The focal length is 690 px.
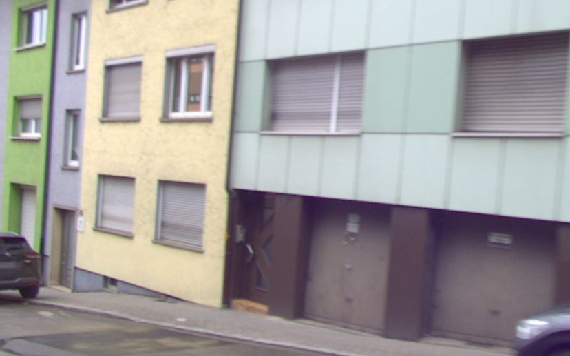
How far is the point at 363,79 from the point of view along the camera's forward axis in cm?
1168

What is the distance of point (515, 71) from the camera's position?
9.42 m

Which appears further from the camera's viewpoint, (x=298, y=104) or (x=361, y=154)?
(x=298, y=104)

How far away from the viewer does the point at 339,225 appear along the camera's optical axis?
1208cm

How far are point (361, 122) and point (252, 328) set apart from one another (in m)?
3.82

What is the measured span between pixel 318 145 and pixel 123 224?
738cm

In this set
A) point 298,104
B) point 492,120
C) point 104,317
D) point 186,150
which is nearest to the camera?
point 492,120

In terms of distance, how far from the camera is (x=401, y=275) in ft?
34.4

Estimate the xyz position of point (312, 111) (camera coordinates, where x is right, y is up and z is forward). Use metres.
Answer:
(0.53, 1.16, 12.60)

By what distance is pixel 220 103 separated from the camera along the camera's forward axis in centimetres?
1461

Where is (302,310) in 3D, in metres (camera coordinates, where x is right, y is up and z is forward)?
(0.34, -2.36, 12.54)

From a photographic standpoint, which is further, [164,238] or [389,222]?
[164,238]

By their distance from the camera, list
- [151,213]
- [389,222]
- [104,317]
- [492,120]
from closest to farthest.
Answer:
1. [492,120]
2. [389,222]
3. [104,317]
4. [151,213]

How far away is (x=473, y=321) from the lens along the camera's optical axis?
9.75 metres

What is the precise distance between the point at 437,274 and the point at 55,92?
561 inches

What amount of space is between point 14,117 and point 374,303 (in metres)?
16.0

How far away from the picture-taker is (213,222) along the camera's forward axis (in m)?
14.6

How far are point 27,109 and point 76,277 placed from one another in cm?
623

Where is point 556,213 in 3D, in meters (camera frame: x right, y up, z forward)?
(3.52, -0.43, 8.51)

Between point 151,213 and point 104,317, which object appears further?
point 151,213

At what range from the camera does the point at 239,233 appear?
13.9 m

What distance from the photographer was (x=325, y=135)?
1198 cm

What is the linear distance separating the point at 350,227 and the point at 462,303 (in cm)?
265
